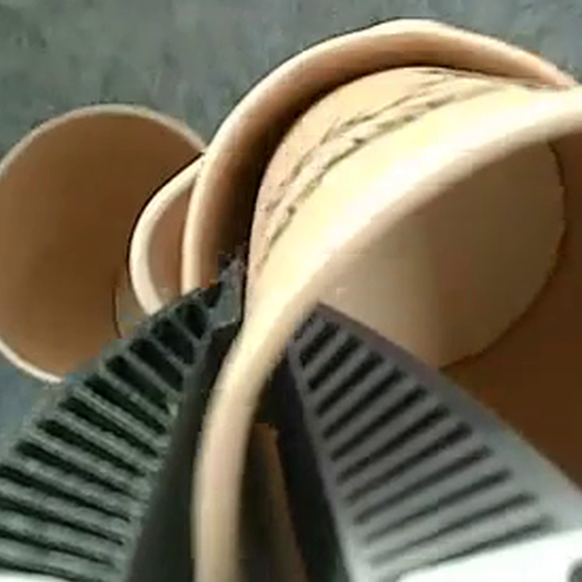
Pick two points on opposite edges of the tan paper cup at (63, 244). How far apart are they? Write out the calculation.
Actual span ≈ 6.9 cm
Edge pixels: (20, 366), (114, 105)
Apparent span = √((114 − 20)² + (366 − 105)²) = 277 px
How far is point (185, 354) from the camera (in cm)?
11.8
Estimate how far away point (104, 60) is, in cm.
35.2
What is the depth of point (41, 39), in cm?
35.8
